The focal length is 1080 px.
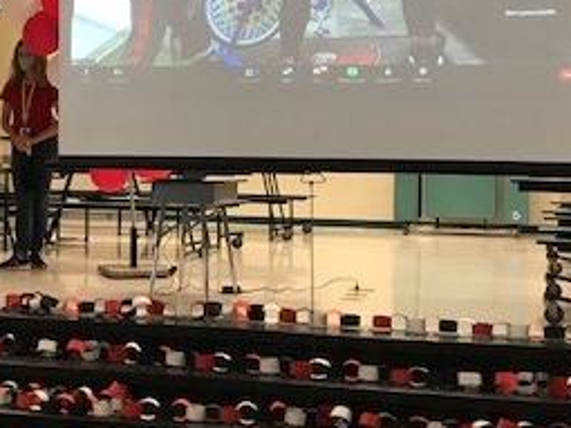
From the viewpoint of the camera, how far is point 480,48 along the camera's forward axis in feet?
11.7

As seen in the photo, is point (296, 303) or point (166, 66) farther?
point (296, 303)

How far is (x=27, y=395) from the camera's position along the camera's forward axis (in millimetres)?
3997

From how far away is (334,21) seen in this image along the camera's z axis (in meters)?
3.66

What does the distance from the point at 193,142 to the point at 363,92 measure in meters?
0.61

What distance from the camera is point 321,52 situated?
12.0ft

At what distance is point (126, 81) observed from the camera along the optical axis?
12.5 ft

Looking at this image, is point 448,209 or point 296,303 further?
point 448,209

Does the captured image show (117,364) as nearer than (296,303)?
Yes

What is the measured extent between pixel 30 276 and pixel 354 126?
2863 millimetres

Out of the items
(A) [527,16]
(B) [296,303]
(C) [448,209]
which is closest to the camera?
(A) [527,16]

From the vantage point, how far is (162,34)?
3.76 metres

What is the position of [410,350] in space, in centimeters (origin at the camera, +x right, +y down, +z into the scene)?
(44, 49, 397)

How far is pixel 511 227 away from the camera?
1080cm

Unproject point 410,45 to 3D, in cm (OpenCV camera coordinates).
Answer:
(41, -55, 361)

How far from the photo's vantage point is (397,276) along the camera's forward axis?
6764 mm

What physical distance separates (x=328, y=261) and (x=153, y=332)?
11.9 ft

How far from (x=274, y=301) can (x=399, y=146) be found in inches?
71.7

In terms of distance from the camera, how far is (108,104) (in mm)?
3812

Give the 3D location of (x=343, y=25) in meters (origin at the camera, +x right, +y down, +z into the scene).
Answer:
(0.19, -0.63, 3.66)

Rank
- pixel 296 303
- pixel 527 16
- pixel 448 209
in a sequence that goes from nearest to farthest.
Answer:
pixel 527 16 < pixel 296 303 < pixel 448 209

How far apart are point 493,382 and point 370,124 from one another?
1018mm

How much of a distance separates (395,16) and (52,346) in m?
1.79
